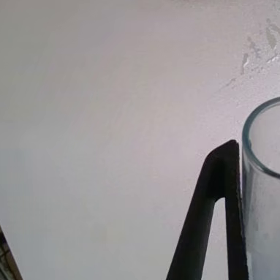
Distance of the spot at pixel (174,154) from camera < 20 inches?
Yep
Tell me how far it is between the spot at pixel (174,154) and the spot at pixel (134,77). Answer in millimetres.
Taking depth into account, the spot at pixel (174,154) and the spot at pixel (134,77) are 57 millimetres apart.
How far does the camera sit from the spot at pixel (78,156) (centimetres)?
The distance from the camera to the spot at pixel (78,156) is 35.8 centimetres.
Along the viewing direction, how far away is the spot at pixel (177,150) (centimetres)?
The z-distance from the camera to the spot at pixel (177,150) is 29.2 centimetres.
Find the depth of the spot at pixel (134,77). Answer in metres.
The distance from the camera to the spot at pixel (134,77) is 0.312 metres.
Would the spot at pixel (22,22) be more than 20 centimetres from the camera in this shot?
Yep
